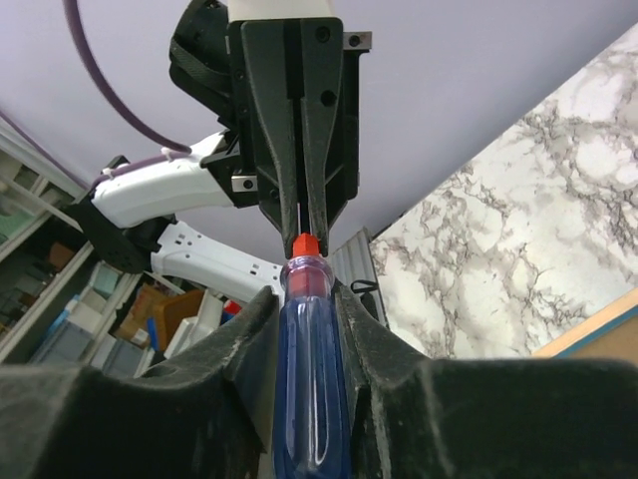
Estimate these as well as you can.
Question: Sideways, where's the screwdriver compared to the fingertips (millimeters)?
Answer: Right by 3 mm.

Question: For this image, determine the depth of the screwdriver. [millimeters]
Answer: About 89 mm.

